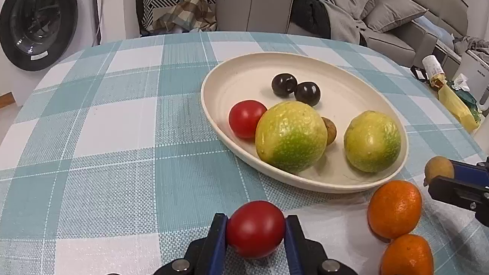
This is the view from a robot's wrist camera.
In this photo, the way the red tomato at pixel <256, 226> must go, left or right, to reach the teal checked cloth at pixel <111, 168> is left.
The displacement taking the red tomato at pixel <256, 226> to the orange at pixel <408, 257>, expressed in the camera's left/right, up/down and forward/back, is 0.085 m right, 0.023 m down and 0.006 m back.
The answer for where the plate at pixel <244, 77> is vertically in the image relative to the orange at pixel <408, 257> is up.
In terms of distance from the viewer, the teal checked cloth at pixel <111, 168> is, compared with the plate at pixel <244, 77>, closer.
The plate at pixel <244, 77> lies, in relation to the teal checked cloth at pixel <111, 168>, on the right side of it in the image.
